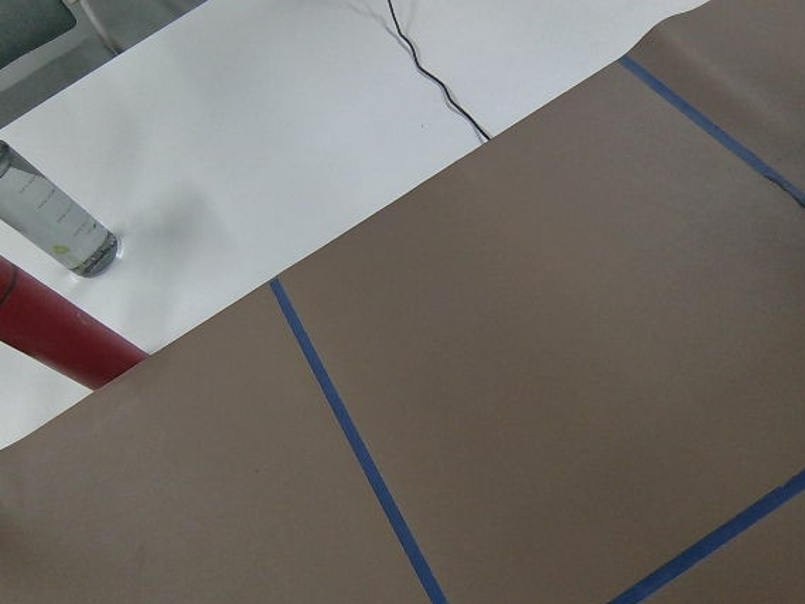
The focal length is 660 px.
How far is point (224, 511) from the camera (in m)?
0.530
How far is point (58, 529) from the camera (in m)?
0.561
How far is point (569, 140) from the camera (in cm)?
61.1
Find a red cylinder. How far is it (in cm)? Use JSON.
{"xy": [43, 324], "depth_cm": 60.1}
